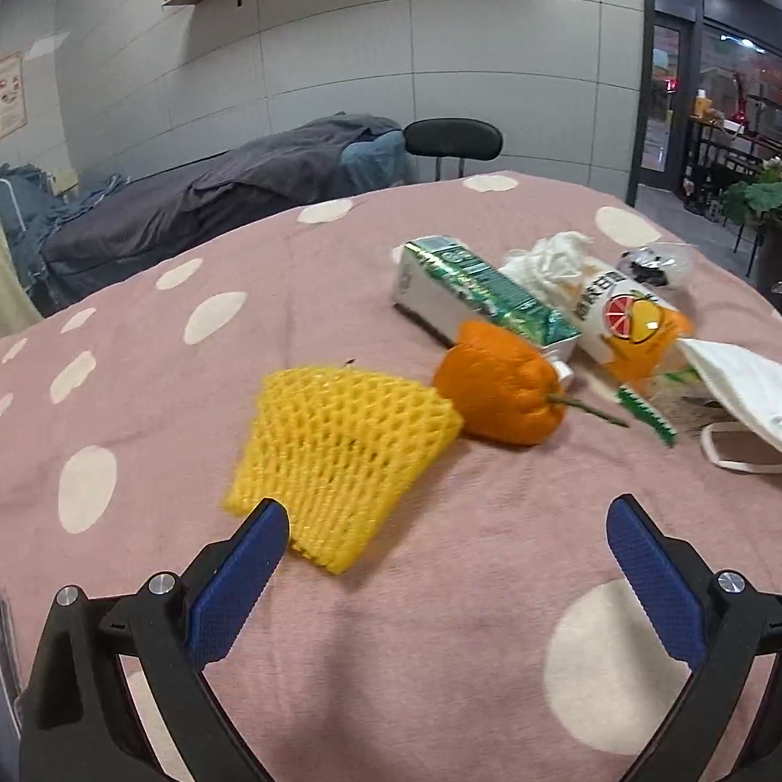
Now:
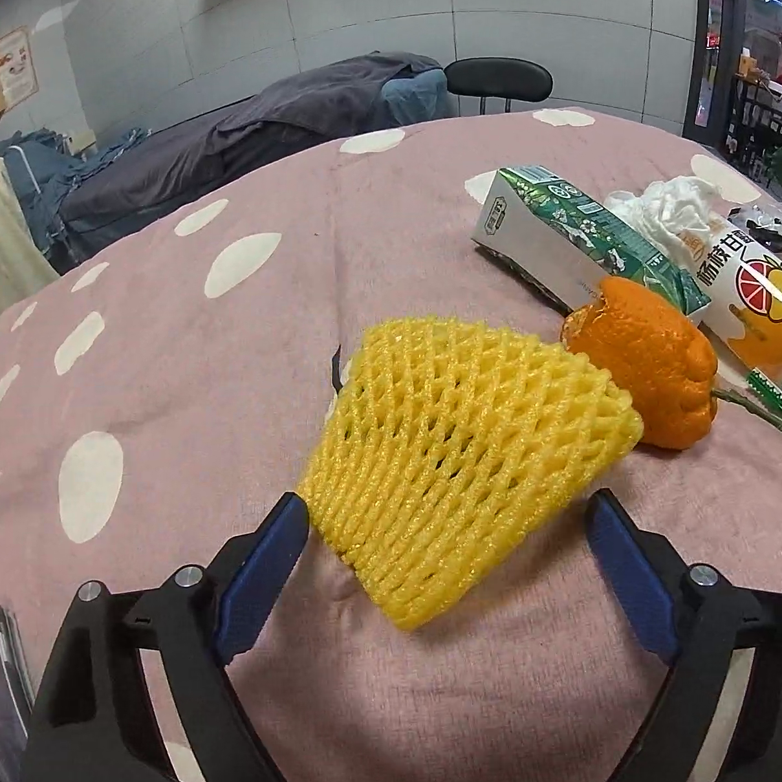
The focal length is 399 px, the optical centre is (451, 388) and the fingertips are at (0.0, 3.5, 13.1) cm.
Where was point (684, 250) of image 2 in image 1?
[559, 294]
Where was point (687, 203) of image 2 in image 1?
[561, 255]
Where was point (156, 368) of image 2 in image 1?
[141, 399]
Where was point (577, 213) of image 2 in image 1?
[463, 273]
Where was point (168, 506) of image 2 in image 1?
[153, 501]
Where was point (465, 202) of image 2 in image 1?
[391, 267]
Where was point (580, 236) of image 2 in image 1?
[463, 291]
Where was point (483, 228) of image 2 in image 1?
[397, 289]
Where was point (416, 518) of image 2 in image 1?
[328, 498]
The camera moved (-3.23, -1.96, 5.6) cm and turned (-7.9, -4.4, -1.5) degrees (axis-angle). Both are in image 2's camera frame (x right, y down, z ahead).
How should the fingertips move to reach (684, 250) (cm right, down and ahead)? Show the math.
Same point in image 1: (559, 294)
Lens distortion: too large to triangulate
Depth ≈ 17.8 cm
Right of the camera ≈ 12.5 cm
Down from the camera ≈ -7.4 cm
From the fingertips = (right, down, depth) - fingertips = (12.5, -7.4, 17.8) - (0.0, 3.5, 13.1) = (12.5, -10.9, 4.7) cm
Would the fingertips close on that exact spot? no
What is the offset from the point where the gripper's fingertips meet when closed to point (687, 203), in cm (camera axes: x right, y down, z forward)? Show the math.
Same point in image 1: (561, 255)
Lens distortion: too large to triangulate
Depth ≈ 16.7 cm
Right of the camera ≈ 12.5 cm
Down from the camera ≈ -9.8 cm
From the fingertips = (right, down, depth) - fingertips = (12.5, -9.8, 16.7) - (0.0, 3.5, 13.1) = (12.5, -13.3, 3.6) cm
Would the fingertips close on that exact spot? no
